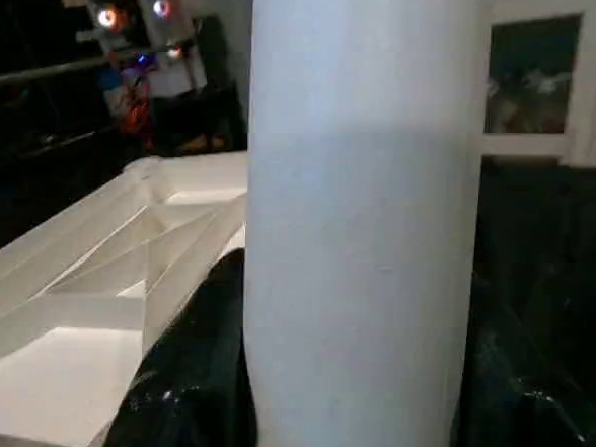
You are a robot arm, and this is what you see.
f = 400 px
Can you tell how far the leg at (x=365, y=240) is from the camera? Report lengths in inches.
approx. 2.4 in
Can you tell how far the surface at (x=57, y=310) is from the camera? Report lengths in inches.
approx. 12.6 in
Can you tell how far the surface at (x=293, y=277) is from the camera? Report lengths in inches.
approx. 2.5 in
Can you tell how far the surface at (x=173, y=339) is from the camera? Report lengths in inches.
approx. 2.8 in
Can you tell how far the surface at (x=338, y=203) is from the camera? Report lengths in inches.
approx. 2.4 in
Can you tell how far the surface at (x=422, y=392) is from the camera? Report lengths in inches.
approx. 2.5 in
